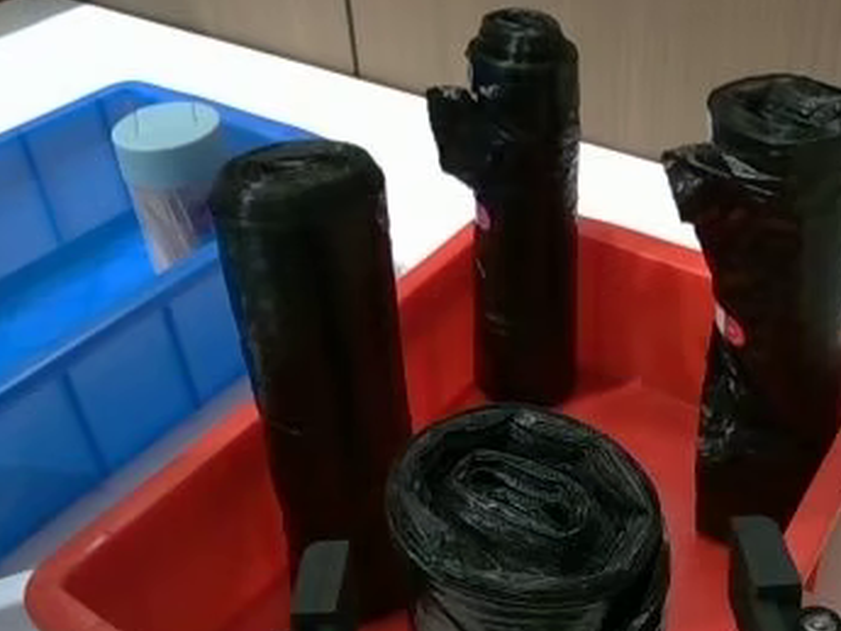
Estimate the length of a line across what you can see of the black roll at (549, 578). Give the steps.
Real size ≈ 4.1 cm
Endpoints: (413, 592), (670, 567)
Size in the image = √((670 − 413)² + (592 − 567)²) = 258 px
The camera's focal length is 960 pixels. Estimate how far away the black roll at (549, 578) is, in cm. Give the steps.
Depth = focal length × real size ÷ size in the image = 960 × 4.1 ÷ 258 = 15.3 cm
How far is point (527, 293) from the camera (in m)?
0.371
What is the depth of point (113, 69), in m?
0.720
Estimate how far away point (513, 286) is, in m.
0.370
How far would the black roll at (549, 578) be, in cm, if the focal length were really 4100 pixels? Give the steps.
Depth = focal length × real size ÷ size in the image = 4100 × 4.1 ÷ 258 = 65.2 cm
